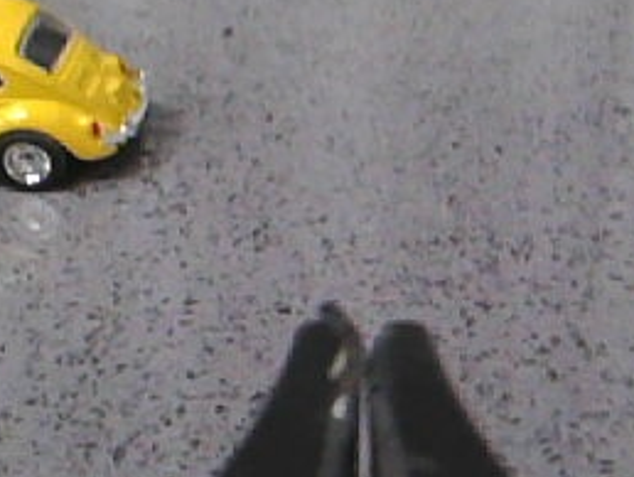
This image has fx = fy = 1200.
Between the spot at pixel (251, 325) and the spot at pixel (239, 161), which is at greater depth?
The spot at pixel (239, 161).
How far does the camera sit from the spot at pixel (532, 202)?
Roughly 30.0 cm.
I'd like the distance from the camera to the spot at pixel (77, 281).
Roughly 27.9 cm.
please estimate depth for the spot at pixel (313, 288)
Roughly 27.4 cm.
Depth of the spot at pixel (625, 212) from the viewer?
Roughly 29.6 cm.
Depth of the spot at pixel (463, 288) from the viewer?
Roughly 27.2 cm.
